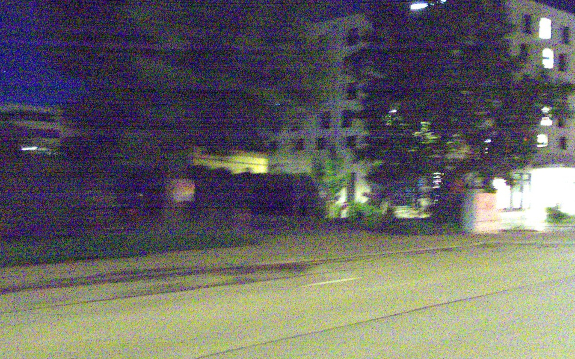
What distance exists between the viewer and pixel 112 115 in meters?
11.0

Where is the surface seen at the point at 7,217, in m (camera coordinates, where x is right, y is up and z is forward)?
(-5.41, -0.70, 7.93)

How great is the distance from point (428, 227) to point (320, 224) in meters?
3.90

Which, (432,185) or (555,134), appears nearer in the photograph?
(432,185)

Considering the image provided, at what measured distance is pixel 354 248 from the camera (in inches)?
426

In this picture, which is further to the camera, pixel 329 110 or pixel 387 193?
pixel 329 110

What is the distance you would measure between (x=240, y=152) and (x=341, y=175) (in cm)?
1573

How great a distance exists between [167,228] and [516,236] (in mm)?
11478

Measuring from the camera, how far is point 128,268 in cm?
743

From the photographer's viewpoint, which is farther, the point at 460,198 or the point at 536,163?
the point at 536,163

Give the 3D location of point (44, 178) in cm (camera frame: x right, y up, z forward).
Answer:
(-491, 1, 835)

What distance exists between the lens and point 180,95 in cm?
940

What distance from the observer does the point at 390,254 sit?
33.6ft

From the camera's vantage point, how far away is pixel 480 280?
7306 mm

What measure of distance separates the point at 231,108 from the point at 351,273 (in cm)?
529

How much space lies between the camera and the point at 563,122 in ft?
153

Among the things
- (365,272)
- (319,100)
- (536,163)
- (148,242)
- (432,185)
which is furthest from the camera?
(536,163)

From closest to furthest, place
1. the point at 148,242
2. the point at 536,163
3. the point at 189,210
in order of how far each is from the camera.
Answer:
1. the point at 148,242
2. the point at 189,210
3. the point at 536,163

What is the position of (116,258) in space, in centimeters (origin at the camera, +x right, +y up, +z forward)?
(-345, -152, 830)

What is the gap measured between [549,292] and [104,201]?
873 cm

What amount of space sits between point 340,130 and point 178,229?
3832cm

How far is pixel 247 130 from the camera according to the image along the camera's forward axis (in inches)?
521

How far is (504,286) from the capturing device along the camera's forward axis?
7.00m
